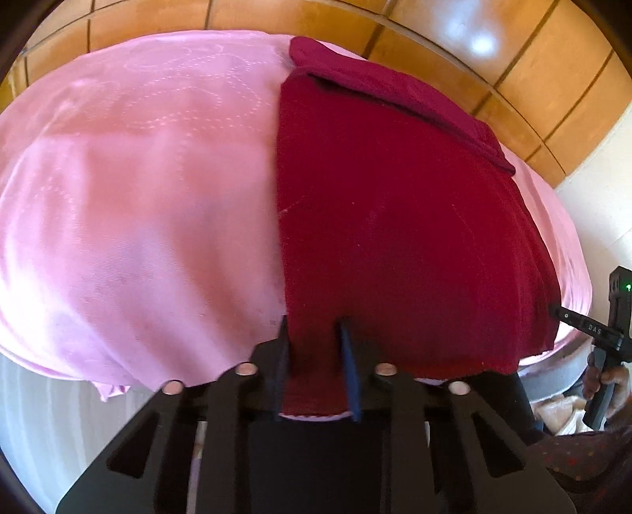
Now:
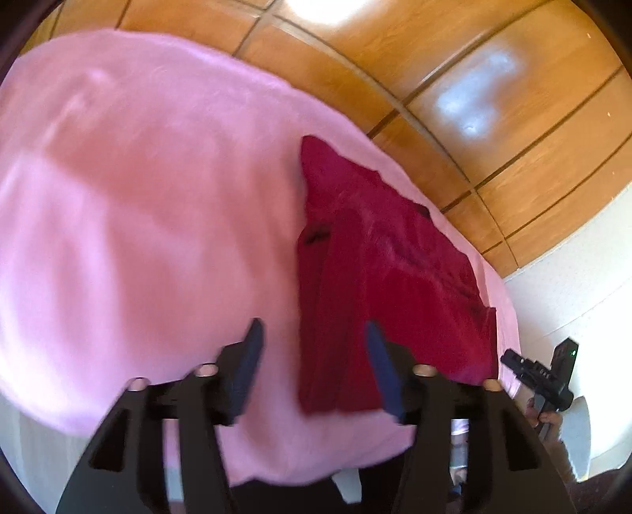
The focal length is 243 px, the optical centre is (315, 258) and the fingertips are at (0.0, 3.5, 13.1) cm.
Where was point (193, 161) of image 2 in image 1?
[168, 96]
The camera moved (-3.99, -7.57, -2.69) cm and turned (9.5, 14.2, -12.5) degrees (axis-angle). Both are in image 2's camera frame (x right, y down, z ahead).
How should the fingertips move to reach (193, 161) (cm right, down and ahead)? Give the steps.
Same point in image 1: (168, 96)
Lens distortion: too large to triangulate
Depth by eye: about 17.4 cm
Right of the camera: about -10.3 cm
Down from the camera: about -8.2 cm
From the fingertips = (right, down, depth) - fingertips = (-10.3, -8.2, 17.4) - (0.0, 3.5, 13.1) = (-10.3, -11.7, 4.3) cm
If I closed now, would that point be between the fingertips? no
